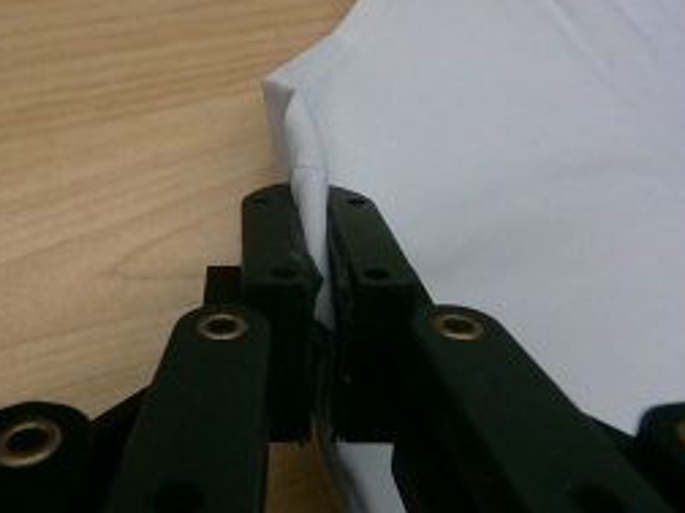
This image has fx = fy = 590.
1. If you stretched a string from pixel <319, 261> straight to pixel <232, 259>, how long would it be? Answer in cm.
~4.6 cm
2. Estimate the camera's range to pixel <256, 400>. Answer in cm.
~6.1 cm
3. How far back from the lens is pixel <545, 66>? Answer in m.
~0.180 m
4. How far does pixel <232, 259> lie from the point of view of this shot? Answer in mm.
~136 mm
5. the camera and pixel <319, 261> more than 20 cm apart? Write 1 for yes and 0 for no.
0
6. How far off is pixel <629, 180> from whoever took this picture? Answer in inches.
~6.3 in
